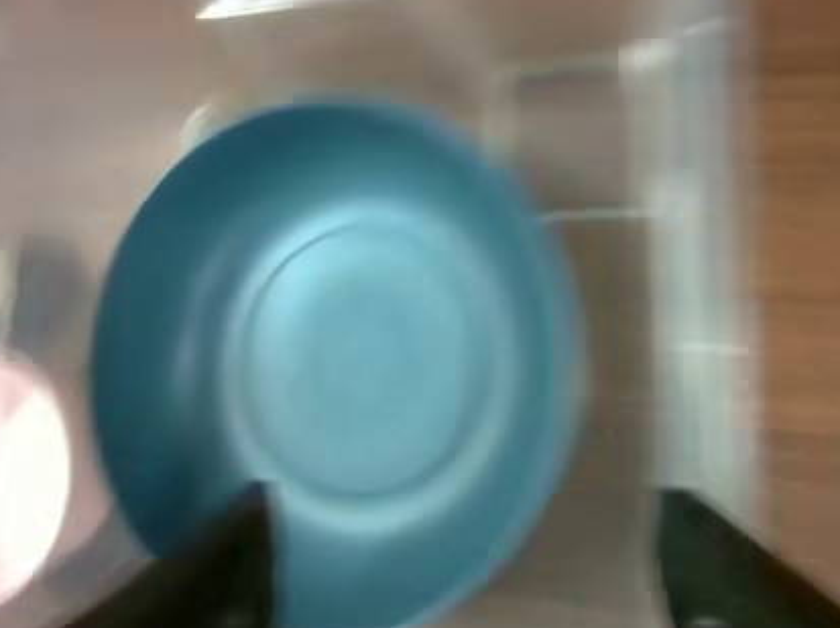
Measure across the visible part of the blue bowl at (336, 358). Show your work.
Physical span ~ 20.3 cm
Edges: (125, 234), (551, 491)
Span in the image = sqrt((551 - 125)**2 + (491 - 234)**2) = 498 px
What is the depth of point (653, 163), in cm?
29.8
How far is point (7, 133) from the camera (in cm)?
39.3
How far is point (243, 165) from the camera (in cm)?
28.0
